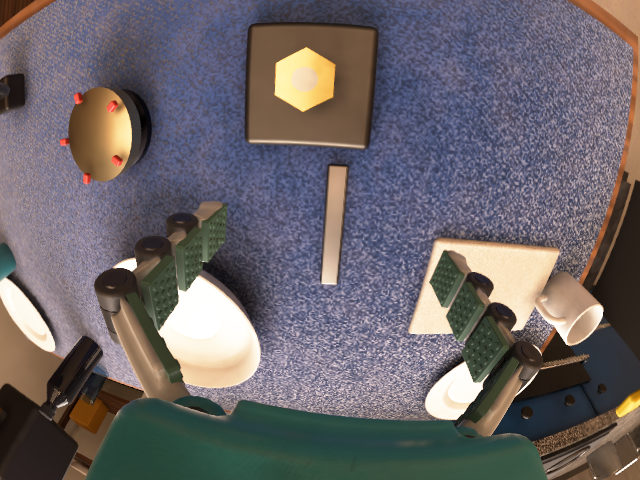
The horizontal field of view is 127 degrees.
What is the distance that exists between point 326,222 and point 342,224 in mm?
18

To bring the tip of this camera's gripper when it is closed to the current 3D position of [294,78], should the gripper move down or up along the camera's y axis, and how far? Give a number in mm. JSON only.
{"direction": "up", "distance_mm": 135}

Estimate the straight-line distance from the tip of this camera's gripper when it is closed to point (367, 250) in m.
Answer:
0.207

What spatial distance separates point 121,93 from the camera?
23.2 cm

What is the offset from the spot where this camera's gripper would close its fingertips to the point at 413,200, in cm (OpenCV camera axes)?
(10.0, -4.8, 16.8)

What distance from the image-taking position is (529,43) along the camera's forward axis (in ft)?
0.712

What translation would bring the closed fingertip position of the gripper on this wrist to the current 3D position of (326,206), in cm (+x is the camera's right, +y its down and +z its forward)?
(-0.1, -4.0, 16.9)

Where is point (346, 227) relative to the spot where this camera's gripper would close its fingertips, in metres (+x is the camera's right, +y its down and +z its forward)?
(0.023, -0.017, 0.188)

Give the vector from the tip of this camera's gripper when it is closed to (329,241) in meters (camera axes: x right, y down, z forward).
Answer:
(0.003, -0.001, 0.188)

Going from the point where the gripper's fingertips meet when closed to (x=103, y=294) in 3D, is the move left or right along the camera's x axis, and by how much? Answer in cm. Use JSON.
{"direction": "left", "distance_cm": 7.2}

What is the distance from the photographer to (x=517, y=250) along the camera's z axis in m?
0.326

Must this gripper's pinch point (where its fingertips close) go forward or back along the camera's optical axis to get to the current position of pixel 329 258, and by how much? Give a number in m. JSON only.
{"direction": "forward", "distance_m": 0.199}

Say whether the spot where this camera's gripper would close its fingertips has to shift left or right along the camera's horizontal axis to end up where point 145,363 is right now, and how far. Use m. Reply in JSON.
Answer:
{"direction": "left", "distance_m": 0.052}

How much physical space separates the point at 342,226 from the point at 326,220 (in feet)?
0.065

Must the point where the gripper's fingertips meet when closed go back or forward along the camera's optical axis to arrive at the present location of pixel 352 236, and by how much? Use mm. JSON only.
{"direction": "forward", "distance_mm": 193}

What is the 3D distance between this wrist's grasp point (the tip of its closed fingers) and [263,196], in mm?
196

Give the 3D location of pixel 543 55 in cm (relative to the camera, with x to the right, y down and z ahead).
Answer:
(26.7, -22.1, 22.0)

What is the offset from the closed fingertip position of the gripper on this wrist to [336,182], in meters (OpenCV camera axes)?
(0.010, -0.064, 0.156)

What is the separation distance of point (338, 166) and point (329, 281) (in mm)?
146

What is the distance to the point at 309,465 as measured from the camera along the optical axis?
0.032 metres
